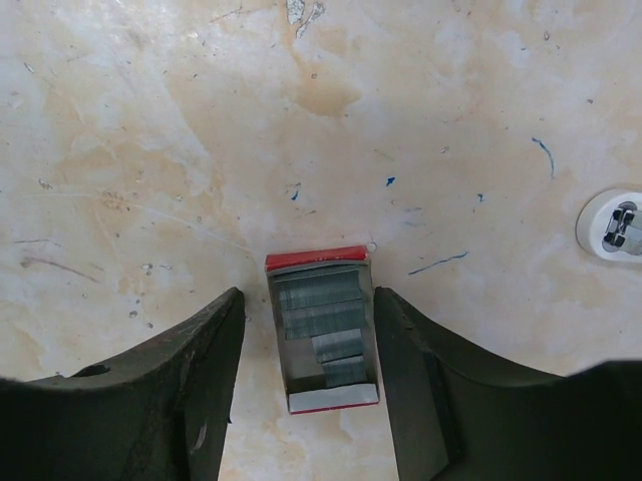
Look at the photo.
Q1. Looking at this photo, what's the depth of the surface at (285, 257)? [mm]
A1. 146 mm.

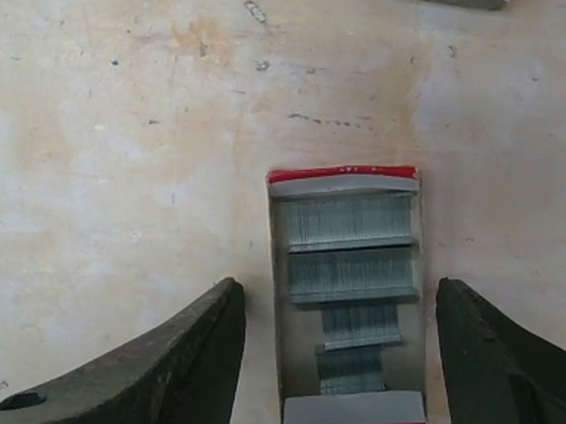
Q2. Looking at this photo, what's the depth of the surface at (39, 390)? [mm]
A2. 85 mm.

